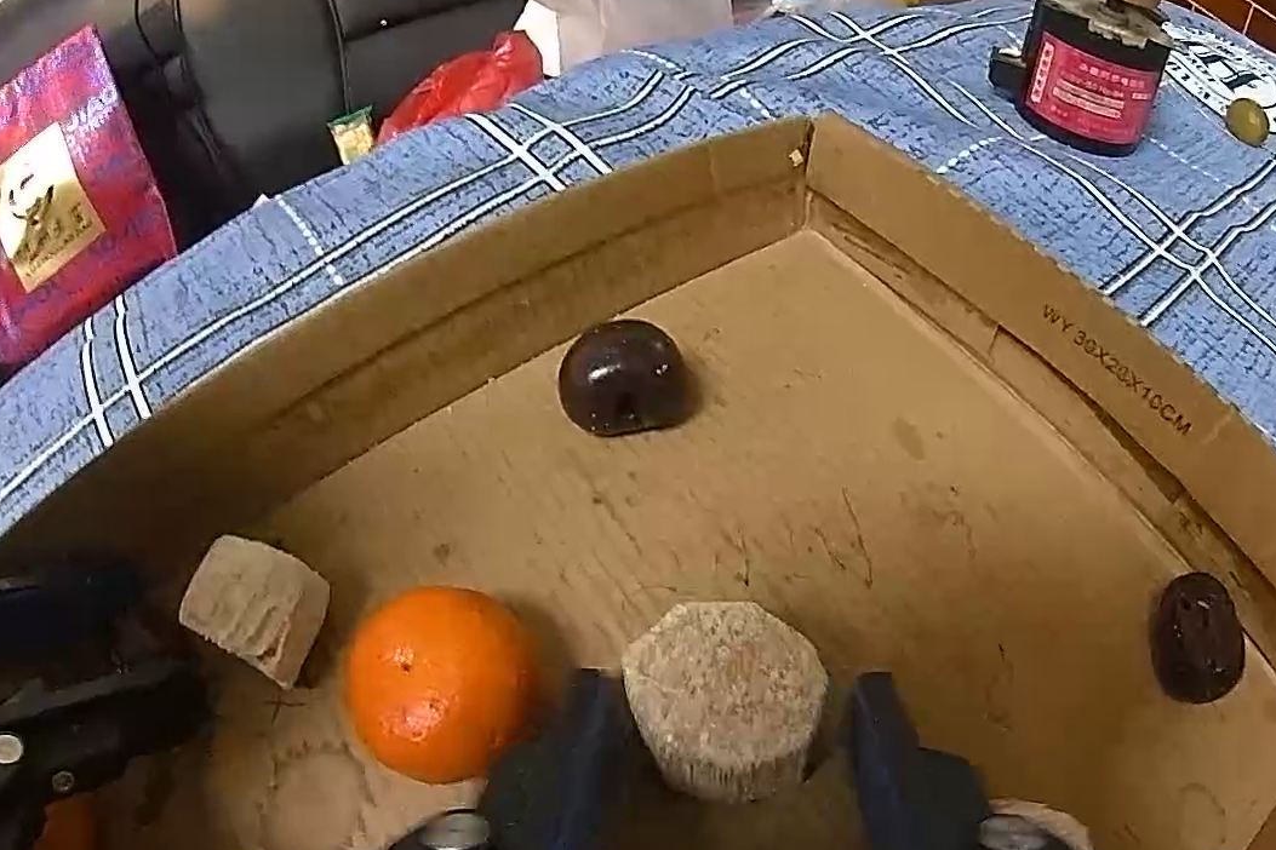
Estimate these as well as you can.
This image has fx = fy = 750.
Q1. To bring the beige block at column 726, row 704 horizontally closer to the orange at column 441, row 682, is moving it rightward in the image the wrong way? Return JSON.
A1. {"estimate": "yes"}

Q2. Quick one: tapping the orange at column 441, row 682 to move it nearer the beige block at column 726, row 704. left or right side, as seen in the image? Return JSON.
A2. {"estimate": "left"}

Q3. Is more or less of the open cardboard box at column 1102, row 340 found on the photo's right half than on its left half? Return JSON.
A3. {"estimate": "more"}

